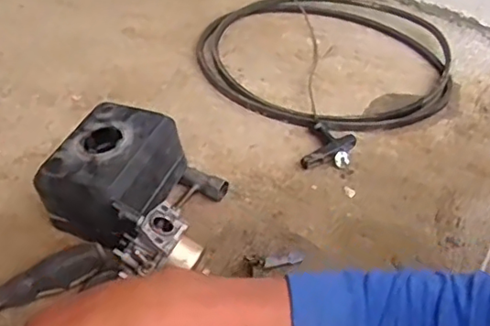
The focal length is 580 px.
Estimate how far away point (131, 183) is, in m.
0.525
